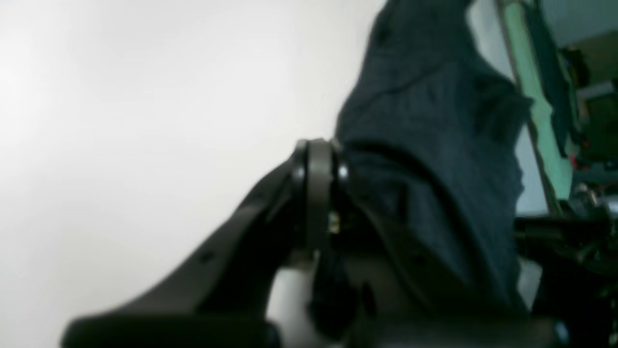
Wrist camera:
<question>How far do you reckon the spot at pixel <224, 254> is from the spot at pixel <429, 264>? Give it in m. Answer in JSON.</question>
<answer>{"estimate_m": 0.05}</answer>
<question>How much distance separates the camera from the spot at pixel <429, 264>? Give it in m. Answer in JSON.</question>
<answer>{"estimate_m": 0.06}</answer>
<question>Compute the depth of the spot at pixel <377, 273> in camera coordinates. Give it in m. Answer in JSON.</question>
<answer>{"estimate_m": 0.07}</answer>
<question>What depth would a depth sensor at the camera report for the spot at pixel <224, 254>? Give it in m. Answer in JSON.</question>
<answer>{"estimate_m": 0.06}</answer>
